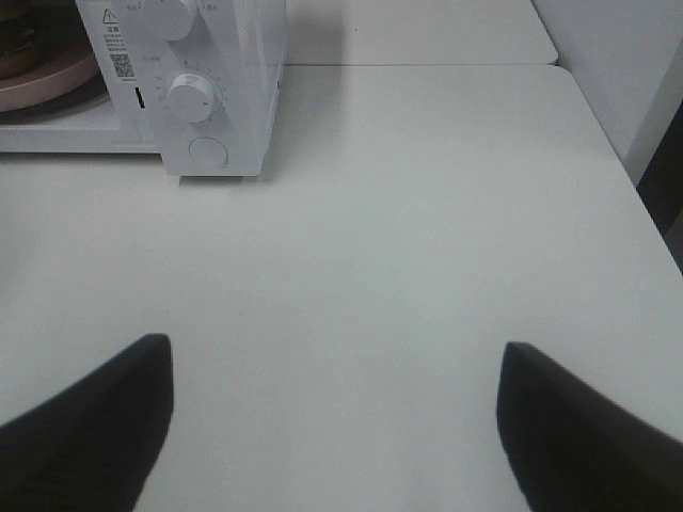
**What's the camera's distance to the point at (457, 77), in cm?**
66.4

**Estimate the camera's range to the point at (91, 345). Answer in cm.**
40.2

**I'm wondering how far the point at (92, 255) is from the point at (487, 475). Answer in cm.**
36.0

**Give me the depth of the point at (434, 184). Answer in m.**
0.527

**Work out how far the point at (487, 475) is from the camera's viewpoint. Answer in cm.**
33.3

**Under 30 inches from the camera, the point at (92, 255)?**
Yep.

